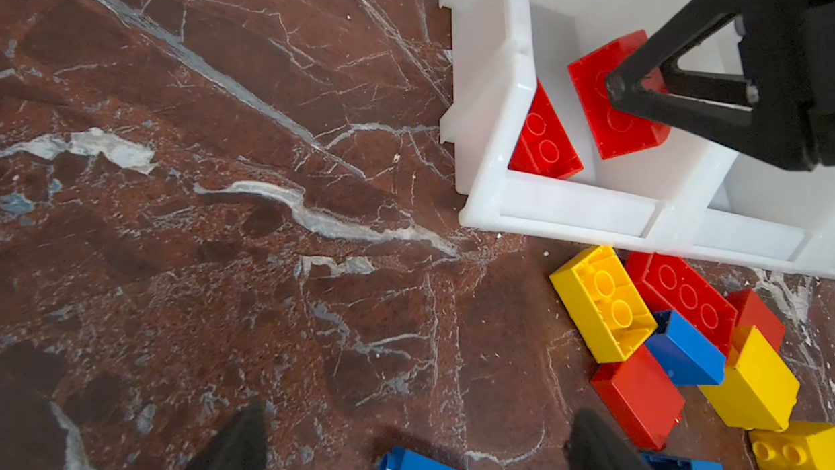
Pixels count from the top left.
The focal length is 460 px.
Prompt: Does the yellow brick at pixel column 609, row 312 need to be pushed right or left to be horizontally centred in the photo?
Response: Left

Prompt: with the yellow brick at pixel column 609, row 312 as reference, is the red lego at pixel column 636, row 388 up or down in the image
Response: Down

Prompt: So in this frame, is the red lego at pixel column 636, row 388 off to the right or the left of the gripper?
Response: Right

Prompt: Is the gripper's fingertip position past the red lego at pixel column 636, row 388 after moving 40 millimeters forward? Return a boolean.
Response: False

